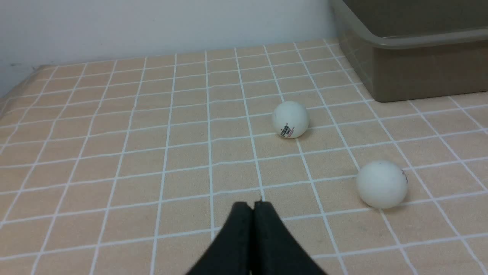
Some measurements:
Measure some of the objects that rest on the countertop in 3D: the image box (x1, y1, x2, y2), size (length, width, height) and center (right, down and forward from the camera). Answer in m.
- white ball: [356, 160, 408, 209], [0.037, 0.027, 0.036], [0.114, 0.044, 0.288] m

